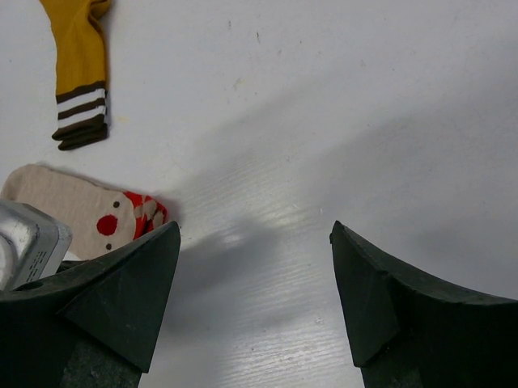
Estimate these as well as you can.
Is the striped cuff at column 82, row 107 in the direction the gripper goes when it moves left in the camera image?
yes
Moving the striped cuff the least distance sideways to touch a side border, which border, right or left, would it touch?
left
If this image were rotated 180 degrees, which side of the mustard sock at column 82, row 65 would the gripper be on, right or left?
left
